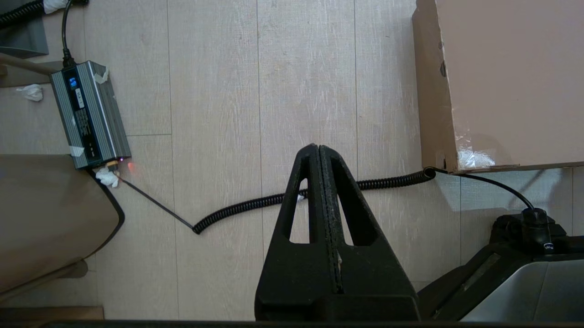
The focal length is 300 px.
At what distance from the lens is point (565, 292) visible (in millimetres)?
354

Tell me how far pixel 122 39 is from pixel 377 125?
0.610m

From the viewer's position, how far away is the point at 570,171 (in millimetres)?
582

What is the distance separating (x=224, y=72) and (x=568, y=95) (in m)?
0.620

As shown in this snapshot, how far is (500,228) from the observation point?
564 millimetres

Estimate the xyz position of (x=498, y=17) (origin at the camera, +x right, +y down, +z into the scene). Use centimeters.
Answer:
(32.7, -23.9, 46.3)

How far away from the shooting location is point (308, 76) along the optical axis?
639 mm

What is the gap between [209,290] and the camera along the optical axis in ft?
2.277

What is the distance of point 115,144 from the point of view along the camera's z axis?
646 millimetres

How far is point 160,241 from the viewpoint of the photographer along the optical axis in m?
0.704

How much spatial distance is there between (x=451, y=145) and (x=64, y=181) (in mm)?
767

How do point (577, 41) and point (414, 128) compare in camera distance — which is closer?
point (577, 41)

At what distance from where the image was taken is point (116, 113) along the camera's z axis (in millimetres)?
673

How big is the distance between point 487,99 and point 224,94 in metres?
0.503

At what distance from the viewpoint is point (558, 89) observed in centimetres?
44.3

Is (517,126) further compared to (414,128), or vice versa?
(414,128)

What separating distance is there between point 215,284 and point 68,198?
0.367 meters

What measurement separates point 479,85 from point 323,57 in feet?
1.012

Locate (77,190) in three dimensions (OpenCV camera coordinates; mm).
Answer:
(-479, 49, 649)

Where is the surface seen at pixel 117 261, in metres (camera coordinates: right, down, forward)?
(-0.434, 0.231, 0.721)
